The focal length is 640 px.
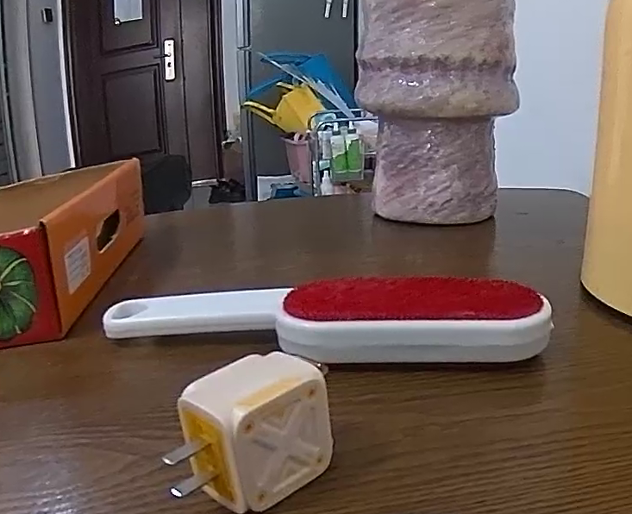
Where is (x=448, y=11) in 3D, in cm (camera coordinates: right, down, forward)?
(9.1, -19.3, 46.2)

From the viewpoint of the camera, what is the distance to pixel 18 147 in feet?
12.59

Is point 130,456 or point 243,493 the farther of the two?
point 130,456

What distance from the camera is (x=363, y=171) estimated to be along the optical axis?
77.98 inches

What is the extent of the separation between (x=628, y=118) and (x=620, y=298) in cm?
10.4

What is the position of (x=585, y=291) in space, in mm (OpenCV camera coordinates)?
(167, 17, 379)

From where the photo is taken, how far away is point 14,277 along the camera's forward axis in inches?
13.66

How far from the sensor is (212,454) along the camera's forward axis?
0.20 m

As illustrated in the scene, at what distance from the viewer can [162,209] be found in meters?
1.70

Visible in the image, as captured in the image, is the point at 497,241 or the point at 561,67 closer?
the point at 497,241

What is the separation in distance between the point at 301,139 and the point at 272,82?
0.31 meters

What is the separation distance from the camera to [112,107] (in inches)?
180.62

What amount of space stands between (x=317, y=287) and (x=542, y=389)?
0.391 feet

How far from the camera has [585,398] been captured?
25.6 cm

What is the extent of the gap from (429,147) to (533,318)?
26.2 cm

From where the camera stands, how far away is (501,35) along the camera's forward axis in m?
0.48

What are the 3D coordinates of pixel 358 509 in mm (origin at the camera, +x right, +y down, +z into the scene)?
(13, 83, 201)

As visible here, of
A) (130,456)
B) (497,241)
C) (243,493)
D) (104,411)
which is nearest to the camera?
(243,493)

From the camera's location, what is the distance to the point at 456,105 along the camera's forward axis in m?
0.48

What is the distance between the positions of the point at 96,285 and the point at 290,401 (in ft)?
0.88

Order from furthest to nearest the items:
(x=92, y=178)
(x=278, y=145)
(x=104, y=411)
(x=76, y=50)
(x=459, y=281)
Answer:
(x=76, y=50)
(x=278, y=145)
(x=92, y=178)
(x=459, y=281)
(x=104, y=411)

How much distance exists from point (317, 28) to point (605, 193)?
280.6cm

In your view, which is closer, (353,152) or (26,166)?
(353,152)
